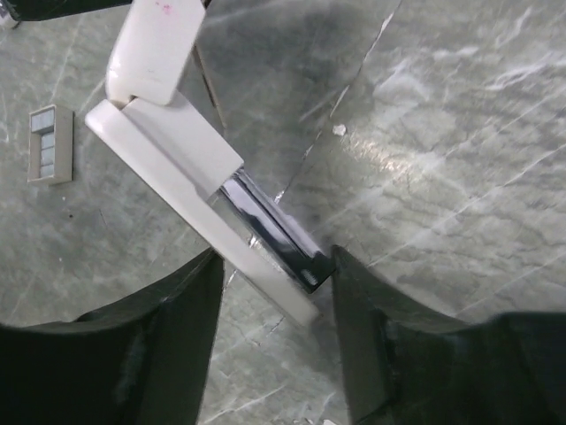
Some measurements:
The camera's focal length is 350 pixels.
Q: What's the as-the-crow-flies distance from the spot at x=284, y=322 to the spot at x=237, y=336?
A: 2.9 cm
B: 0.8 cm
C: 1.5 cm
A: A: 2.9 cm
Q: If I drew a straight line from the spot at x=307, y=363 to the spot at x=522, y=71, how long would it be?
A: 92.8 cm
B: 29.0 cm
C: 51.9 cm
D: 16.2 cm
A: D: 16.2 cm
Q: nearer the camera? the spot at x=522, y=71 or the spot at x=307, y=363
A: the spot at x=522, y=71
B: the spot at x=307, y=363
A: A: the spot at x=522, y=71
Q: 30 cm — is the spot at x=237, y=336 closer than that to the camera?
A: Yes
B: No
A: A: Yes
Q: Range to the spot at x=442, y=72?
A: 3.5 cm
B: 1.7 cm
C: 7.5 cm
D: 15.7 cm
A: D: 15.7 cm
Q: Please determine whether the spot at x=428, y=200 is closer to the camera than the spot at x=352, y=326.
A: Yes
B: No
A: B: No
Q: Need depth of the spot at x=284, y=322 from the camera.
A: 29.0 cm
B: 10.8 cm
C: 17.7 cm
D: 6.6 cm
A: C: 17.7 cm
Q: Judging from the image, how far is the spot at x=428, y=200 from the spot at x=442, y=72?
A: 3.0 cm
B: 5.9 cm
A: B: 5.9 cm
